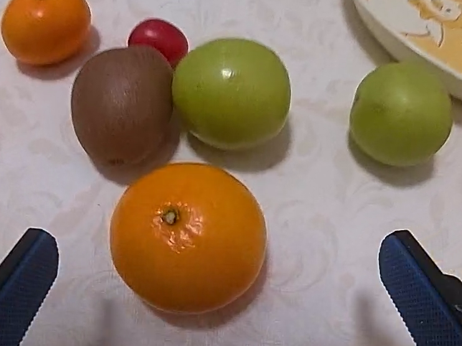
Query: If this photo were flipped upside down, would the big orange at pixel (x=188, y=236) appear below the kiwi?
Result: no
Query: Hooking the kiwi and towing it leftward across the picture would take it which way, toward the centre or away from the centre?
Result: away from the centre
